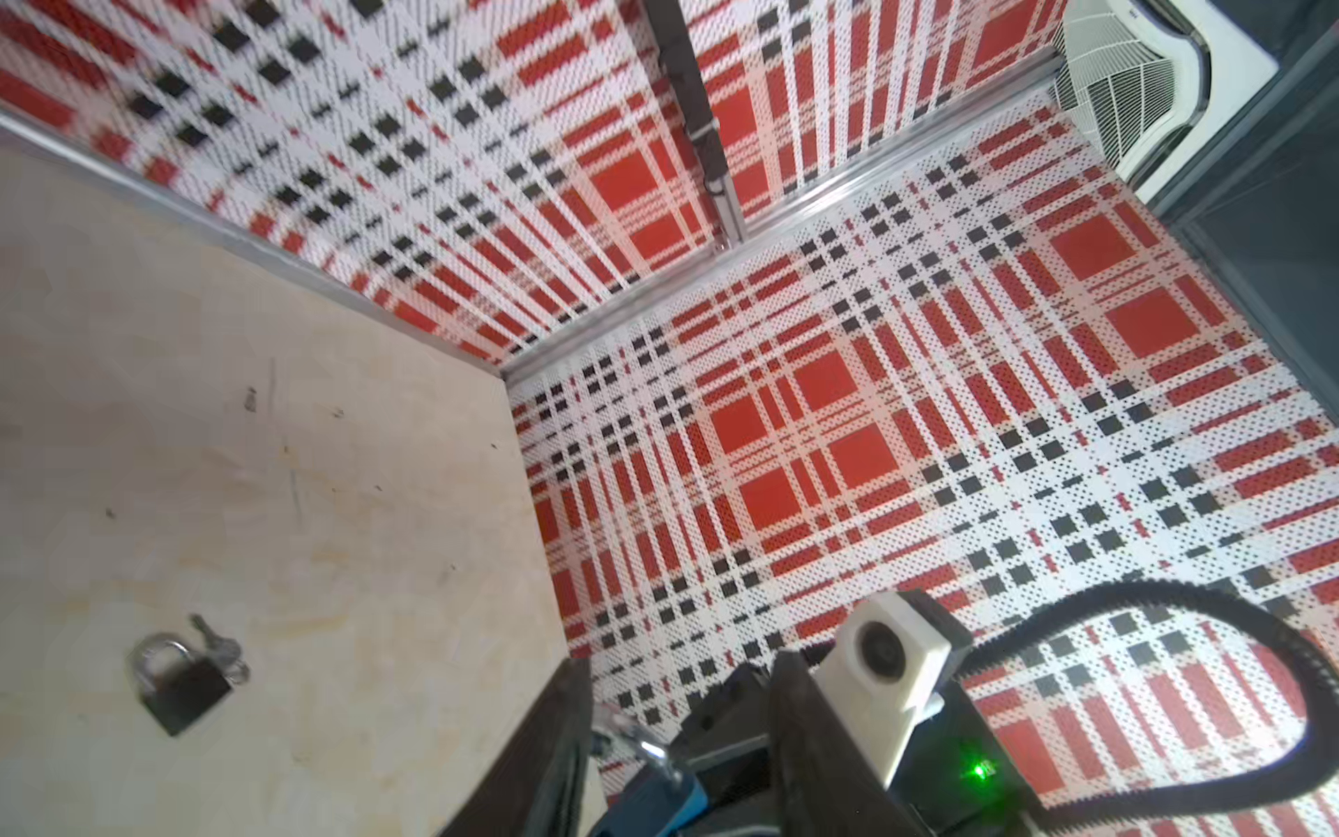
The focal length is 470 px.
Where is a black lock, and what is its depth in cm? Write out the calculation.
Pixel: (178, 692)
Edge pixels: (143, 640), (204, 713)
Apparent size = √((204 - 143)² + (713 - 640)²) = 95 px
Actual size ≈ 5.5 cm
Distance from the camera = focal length · actual size / apparent size = 470 · 5.5 / 95 = 27.2 cm
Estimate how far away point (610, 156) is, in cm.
56.5
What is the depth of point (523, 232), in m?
0.624
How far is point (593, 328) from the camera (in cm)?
81.3
